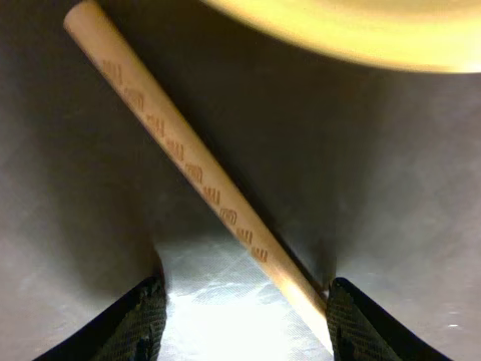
From the hand camera's perspective, the yellow plate at [421, 35] is offset from the gripper centerline by 6.9 centimeters up.
